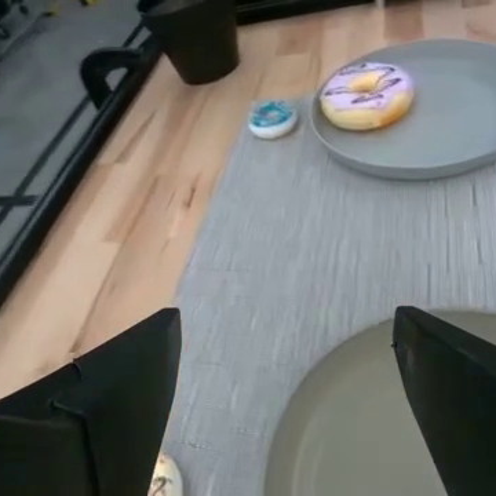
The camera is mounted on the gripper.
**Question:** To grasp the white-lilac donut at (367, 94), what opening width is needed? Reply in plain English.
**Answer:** To grasp the white-lilac donut at (367, 94), the gripper must open about 8.1 centimeters.

